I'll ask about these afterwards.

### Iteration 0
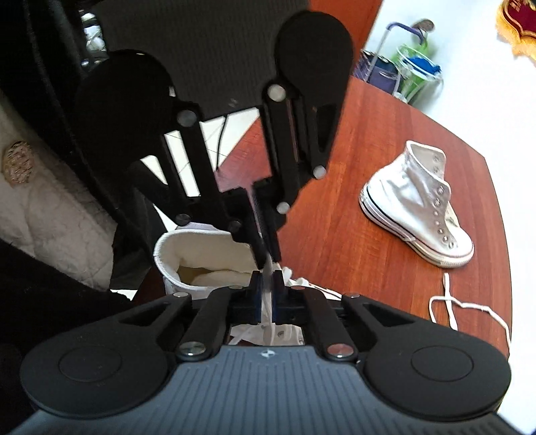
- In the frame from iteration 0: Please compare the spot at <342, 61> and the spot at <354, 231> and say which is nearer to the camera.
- the spot at <342, 61>
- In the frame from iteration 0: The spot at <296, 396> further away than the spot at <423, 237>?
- no

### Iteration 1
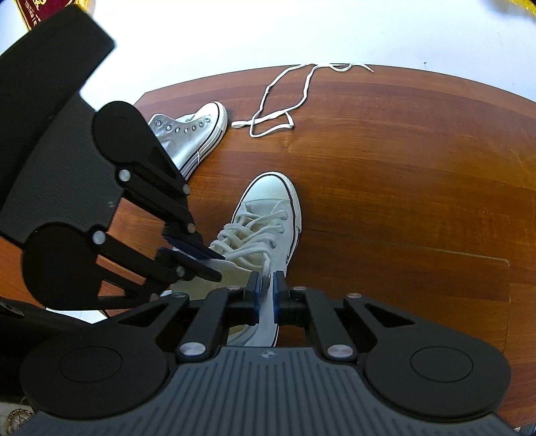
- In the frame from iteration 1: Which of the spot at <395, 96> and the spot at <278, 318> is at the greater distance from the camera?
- the spot at <395, 96>
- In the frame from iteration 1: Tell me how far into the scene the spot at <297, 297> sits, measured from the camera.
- roughly 4.2 in
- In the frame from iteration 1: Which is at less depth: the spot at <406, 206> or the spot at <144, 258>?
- the spot at <144, 258>
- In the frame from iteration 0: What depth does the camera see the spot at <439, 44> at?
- roughly 43.6 in
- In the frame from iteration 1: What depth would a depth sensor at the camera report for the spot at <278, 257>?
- roughly 9.4 in
